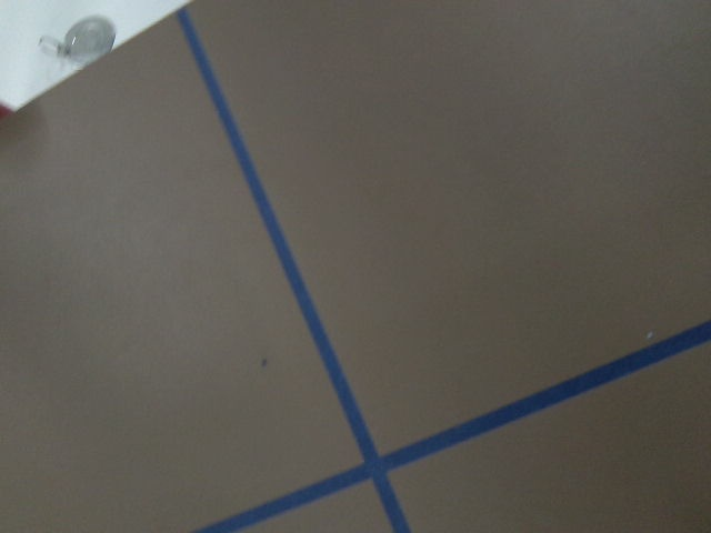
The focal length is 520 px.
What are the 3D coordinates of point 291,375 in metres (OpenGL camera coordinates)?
(-0.043, -0.073, -0.349)

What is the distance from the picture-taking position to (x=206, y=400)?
1.188 ft

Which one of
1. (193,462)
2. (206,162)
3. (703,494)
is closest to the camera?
(703,494)

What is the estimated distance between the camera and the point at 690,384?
289 millimetres

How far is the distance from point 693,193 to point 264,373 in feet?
0.956

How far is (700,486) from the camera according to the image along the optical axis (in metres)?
0.280

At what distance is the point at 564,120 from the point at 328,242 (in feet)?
0.570

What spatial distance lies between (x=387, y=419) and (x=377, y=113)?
8.22 inches

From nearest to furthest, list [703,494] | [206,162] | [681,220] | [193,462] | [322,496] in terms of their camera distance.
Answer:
[703,494] → [681,220] → [322,496] → [193,462] → [206,162]

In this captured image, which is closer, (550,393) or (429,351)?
(550,393)

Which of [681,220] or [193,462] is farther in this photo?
[193,462]

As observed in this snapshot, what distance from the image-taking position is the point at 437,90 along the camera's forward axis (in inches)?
14.03

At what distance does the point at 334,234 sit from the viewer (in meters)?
0.358

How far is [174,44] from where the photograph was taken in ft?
1.385

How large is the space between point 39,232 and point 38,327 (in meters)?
0.078

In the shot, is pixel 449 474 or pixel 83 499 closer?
pixel 449 474

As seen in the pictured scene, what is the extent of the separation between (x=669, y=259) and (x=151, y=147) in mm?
374

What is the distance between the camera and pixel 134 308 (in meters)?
0.389

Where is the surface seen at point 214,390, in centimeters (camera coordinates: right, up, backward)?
(-9.9, -8.5, -36.2)

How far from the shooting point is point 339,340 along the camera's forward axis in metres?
0.345

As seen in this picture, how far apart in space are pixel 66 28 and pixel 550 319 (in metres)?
0.603

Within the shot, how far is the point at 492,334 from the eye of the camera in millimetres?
320

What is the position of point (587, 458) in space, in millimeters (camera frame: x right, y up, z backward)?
(133, -109, -296)
